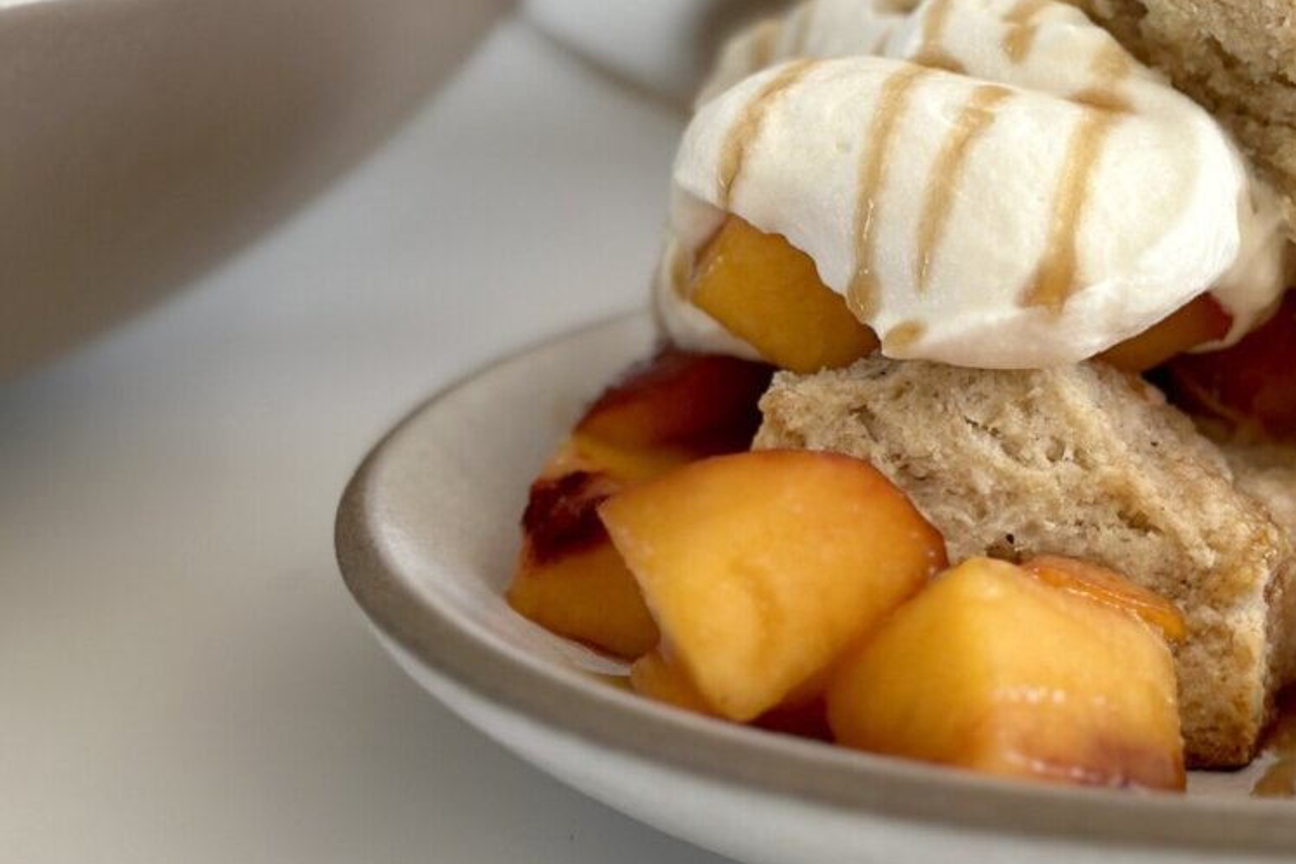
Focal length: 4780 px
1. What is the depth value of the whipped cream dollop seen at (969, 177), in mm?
407 mm
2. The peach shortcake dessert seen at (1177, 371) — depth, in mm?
440 mm
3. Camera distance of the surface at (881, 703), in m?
0.39 m
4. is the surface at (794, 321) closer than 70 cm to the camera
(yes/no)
Yes
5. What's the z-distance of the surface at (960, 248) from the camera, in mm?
408 mm
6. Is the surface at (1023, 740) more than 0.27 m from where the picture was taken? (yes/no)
Yes
